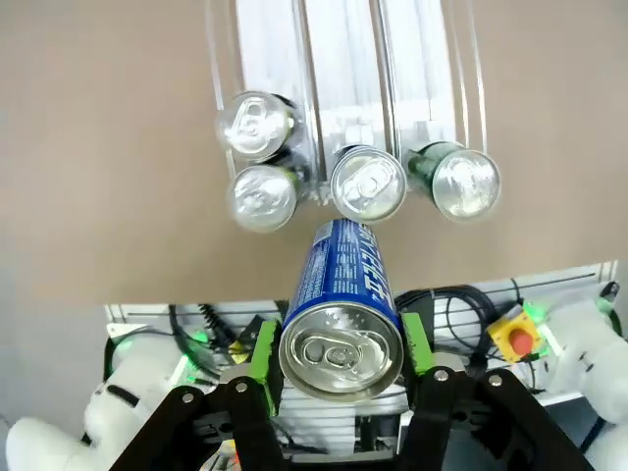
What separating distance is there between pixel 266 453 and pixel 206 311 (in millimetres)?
568

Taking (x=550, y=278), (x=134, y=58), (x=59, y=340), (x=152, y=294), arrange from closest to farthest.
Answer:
(x=134, y=58) → (x=152, y=294) → (x=550, y=278) → (x=59, y=340)

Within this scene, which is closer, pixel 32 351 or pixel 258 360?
pixel 258 360

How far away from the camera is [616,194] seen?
1.129 feet

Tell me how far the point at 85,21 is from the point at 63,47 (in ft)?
0.17

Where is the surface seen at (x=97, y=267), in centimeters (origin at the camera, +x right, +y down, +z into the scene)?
(-31.4, 4.0, 45.2)

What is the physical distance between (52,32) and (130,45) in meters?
0.16

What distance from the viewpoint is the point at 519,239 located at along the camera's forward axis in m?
0.38

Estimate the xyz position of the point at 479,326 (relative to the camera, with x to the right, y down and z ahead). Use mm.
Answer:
(301, 156, 584)

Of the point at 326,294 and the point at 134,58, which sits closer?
the point at 326,294

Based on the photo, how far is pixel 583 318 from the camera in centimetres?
48.6

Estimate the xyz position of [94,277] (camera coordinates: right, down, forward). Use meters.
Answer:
(-0.326, 0.055, 0.459)

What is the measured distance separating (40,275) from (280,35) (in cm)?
52.8

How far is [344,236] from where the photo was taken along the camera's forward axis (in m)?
0.21

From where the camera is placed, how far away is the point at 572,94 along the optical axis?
0.31 m

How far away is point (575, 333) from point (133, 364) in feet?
2.56

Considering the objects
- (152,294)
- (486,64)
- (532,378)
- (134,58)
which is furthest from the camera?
(532,378)

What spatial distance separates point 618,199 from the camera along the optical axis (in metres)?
0.35

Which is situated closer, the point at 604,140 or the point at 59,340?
the point at 604,140

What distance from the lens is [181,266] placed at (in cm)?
43.5

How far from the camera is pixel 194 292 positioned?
17.59 inches

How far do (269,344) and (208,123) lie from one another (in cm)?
30.7

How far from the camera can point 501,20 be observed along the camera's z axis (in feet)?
0.97
